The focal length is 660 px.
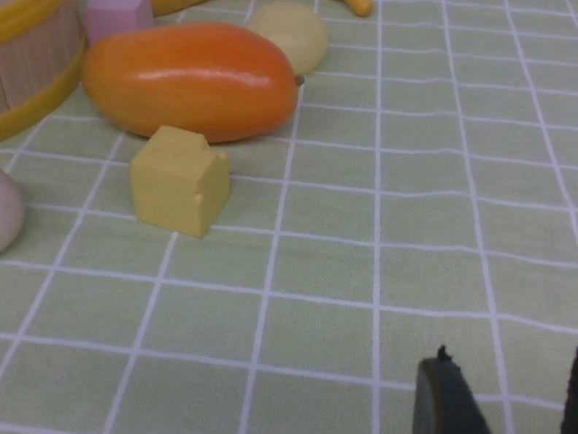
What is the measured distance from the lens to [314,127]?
38.5 centimetres

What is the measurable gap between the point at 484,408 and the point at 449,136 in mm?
179

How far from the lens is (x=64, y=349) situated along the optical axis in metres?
0.258

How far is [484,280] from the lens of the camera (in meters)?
0.298

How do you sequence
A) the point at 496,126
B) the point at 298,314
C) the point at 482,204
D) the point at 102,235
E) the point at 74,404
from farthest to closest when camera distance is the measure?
the point at 496,126
the point at 482,204
the point at 102,235
the point at 298,314
the point at 74,404

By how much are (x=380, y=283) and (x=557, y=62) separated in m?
0.246

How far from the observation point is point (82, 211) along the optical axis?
32.1 centimetres

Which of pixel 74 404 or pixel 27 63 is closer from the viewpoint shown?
pixel 74 404

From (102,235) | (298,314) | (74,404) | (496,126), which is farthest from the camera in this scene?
(496,126)

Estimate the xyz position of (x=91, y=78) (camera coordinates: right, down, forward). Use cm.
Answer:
(-10.5, -7.4, 35.2)

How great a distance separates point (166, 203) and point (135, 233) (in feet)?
0.076

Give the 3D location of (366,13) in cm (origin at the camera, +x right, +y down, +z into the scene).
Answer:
(5.6, -14.7, 49.2)

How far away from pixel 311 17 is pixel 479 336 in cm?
23.1

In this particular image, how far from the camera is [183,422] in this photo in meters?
0.236

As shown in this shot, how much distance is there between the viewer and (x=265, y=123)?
35.2 cm

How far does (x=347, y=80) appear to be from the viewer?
42.8 cm

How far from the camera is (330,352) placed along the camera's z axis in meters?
0.264

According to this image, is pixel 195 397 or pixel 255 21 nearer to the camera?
pixel 195 397

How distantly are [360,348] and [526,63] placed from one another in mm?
270

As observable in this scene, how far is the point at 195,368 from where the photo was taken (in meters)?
0.255

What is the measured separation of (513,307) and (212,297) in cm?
12.8

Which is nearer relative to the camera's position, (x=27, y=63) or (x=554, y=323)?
(x=554, y=323)

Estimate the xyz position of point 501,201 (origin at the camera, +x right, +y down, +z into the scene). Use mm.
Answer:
(107, -8, 341)
